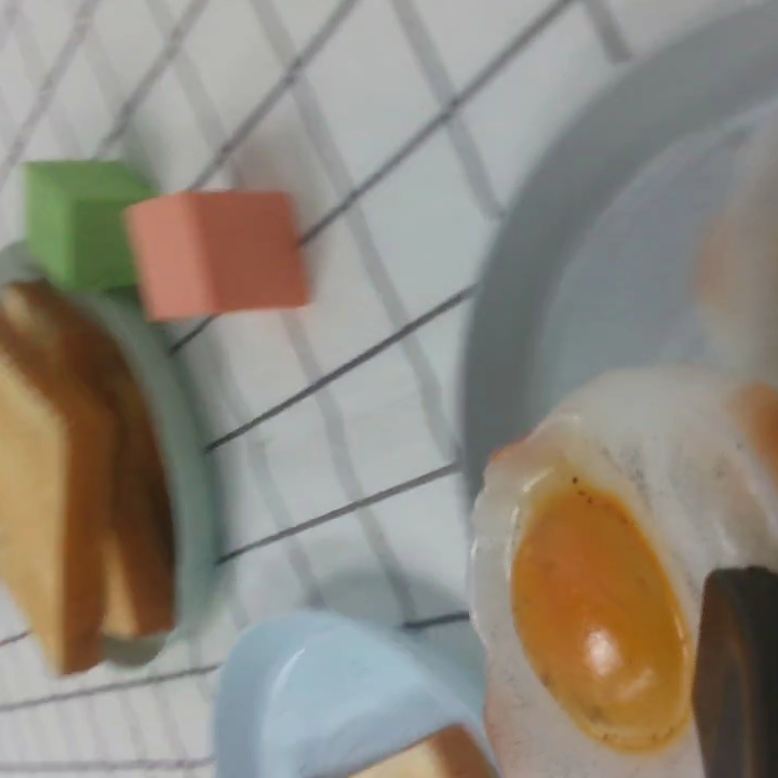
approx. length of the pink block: 49 millimetres
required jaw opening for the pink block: 33 millimetres
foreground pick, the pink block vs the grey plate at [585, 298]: the grey plate
